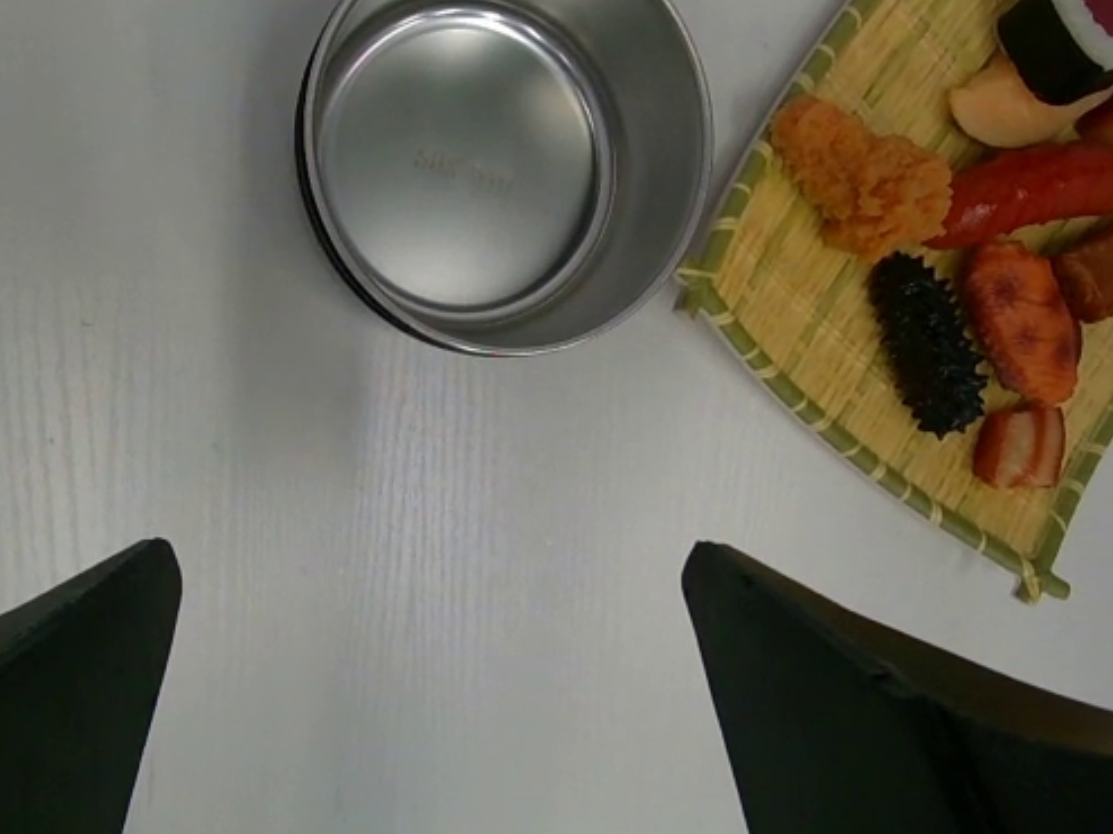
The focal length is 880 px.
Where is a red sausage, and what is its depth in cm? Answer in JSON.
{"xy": [1042, 183], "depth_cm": 32.1}
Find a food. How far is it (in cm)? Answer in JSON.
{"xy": [878, 192], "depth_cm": 29.8}
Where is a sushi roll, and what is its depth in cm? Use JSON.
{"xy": [1087, 23], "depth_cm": 30.1}
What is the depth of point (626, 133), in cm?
29.1
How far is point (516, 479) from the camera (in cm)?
32.3
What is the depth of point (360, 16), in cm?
25.4
